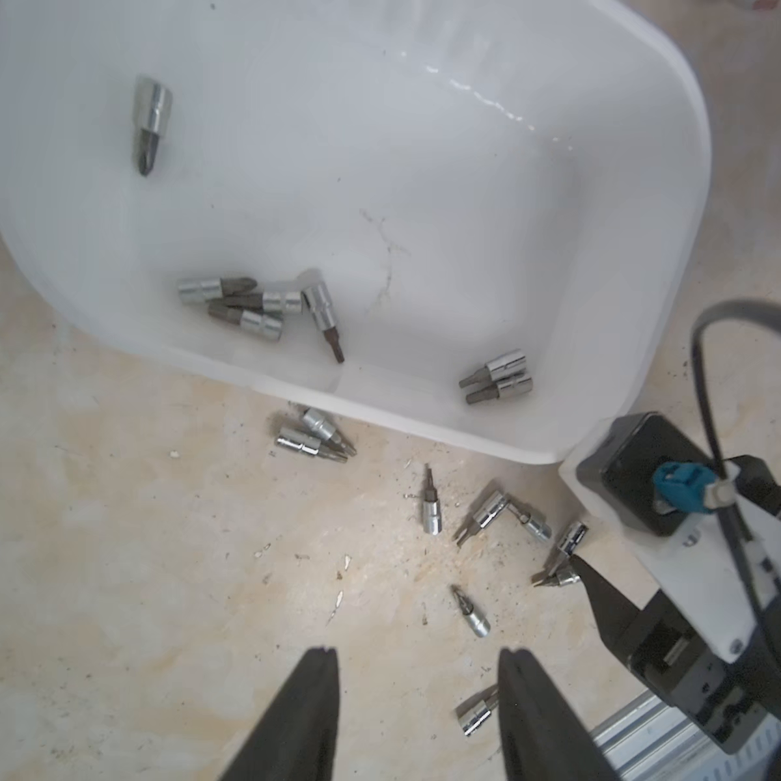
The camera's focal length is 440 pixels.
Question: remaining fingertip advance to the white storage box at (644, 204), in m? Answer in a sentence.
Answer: The gripper's remaining advance to be level with the white storage box at (644, 204) is 0.155 meters.

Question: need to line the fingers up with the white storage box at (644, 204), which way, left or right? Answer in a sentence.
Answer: With the gripper as reference, the white storage box at (644, 204) sits to the right.

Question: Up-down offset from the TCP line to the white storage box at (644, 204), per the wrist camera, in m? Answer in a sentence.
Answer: In the end effector frame, the vertical misalignment between the approach axis and the white storage box at (644, 204) is 0.075 meters up.

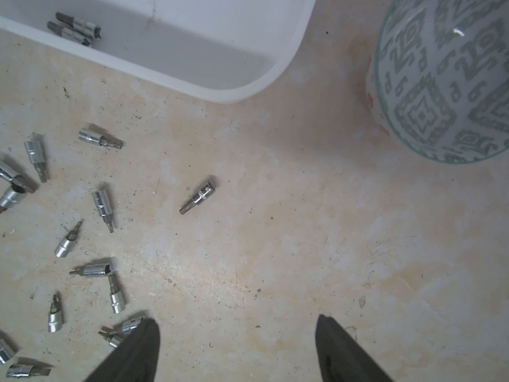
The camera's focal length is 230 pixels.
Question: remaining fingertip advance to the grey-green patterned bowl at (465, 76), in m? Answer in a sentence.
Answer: The gripper's remaining advance to be level with the grey-green patterned bowl at (465, 76) is 0.135 meters.

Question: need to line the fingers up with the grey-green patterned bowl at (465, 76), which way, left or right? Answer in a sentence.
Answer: With the gripper as reference, the grey-green patterned bowl at (465, 76) sits to the right.

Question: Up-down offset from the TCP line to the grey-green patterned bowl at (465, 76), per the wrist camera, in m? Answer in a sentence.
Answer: In the end effector frame, the vertical misalignment between the approach axis and the grey-green patterned bowl at (465, 76) is 0.084 meters up.

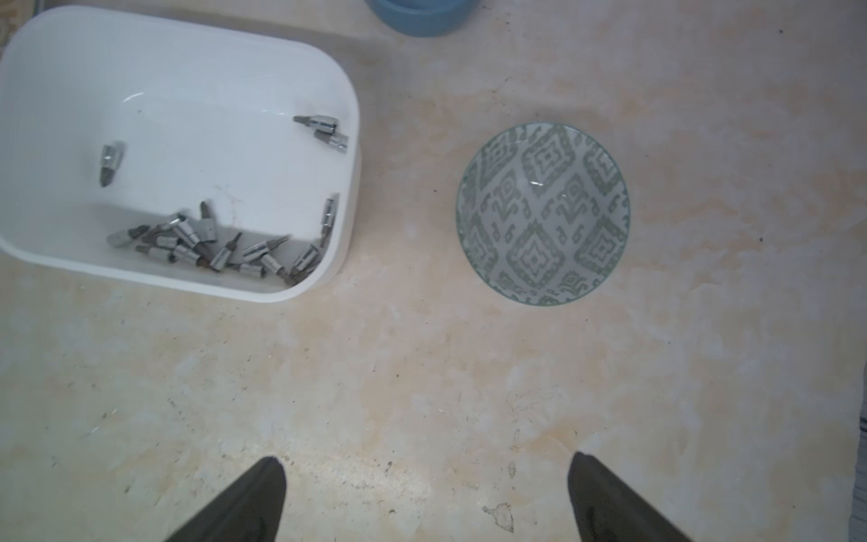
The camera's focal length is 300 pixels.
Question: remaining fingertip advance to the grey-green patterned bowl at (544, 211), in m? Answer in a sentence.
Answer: The gripper's remaining advance to be level with the grey-green patterned bowl at (544, 211) is 0.190 meters.

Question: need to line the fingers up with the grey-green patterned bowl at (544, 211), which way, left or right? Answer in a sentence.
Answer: With the gripper as reference, the grey-green patterned bowl at (544, 211) sits to the right.

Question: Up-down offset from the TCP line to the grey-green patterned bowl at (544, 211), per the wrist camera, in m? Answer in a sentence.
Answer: In the end effector frame, the vertical misalignment between the approach axis and the grey-green patterned bowl at (544, 211) is 0.027 meters up.

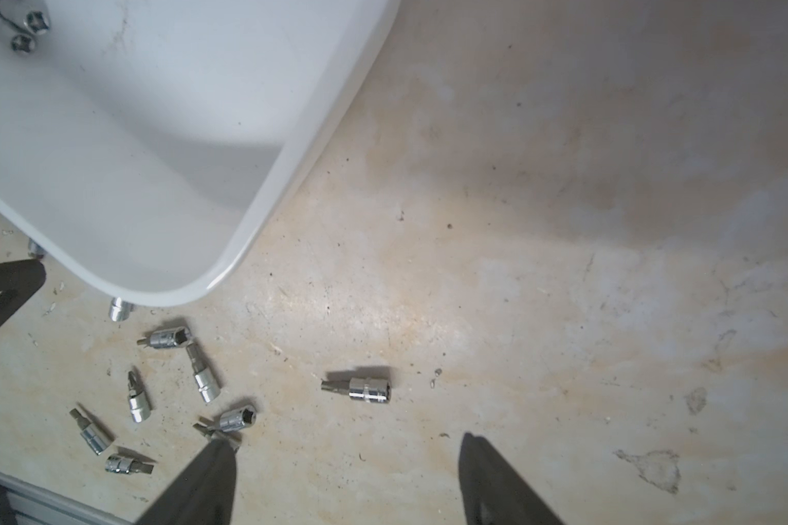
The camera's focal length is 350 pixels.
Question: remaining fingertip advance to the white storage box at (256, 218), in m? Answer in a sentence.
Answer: The gripper's remaining advance to be level with the white storage box at (256, 218) is 0.026 meters.

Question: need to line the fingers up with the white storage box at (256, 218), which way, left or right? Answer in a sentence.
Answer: With the gripper as reference, the white storage box at (256, 218) sits to the left.

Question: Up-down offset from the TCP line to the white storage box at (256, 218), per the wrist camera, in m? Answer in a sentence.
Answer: In the end effector frame, the vertical misalignment between the approach axis and the white storage box at (256, 218) is 0.051 meters up.

